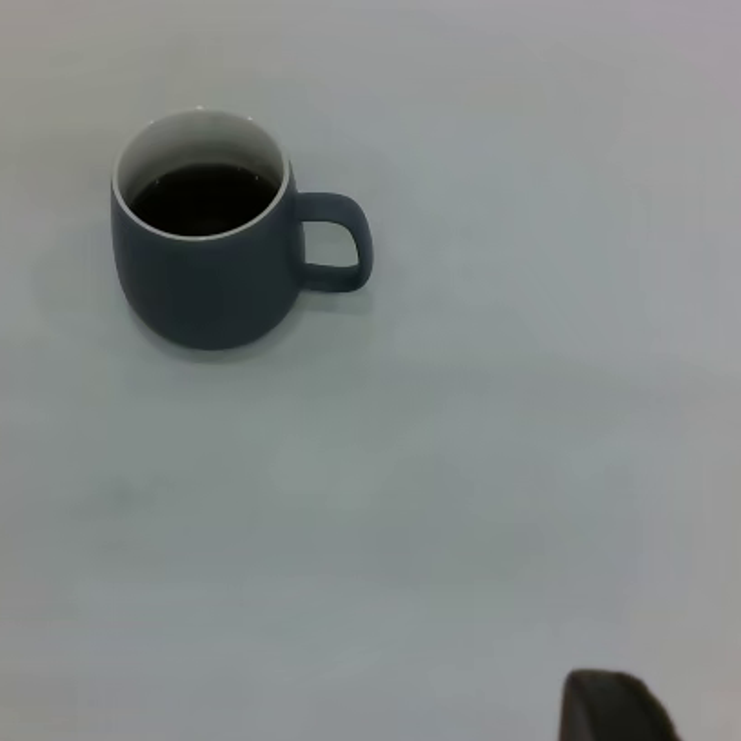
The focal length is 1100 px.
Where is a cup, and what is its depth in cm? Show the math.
Pixel: (211, 209)
Endpoints: (173, 114), (278, 321)
Size in pixels = √((278 - 173)² + (321 - 114)²) = 232 px
Actual size ≈ 11.5 cm
Depth = focal length × actual size / size in pixels = 1100 × 11.5 / 232 = 54.5 cm
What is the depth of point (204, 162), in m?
0.554
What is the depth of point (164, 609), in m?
0.510
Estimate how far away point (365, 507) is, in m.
0.538
